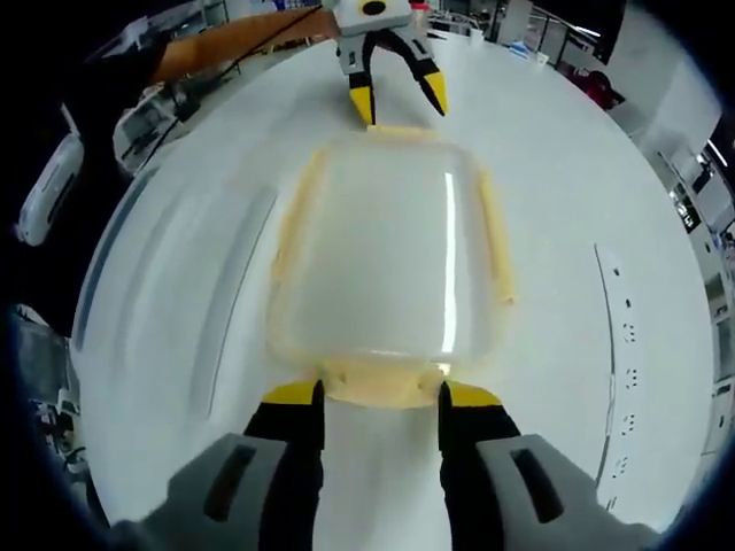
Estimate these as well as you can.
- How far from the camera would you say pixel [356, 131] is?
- 8.7 in
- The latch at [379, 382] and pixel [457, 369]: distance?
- 1.8 in
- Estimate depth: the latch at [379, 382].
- 4.5 in
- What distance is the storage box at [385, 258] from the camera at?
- 6.2 in
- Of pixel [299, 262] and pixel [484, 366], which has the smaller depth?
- pixel [484, 366]
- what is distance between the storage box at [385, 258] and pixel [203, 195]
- 7.8 in
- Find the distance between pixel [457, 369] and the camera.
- 5.0 in
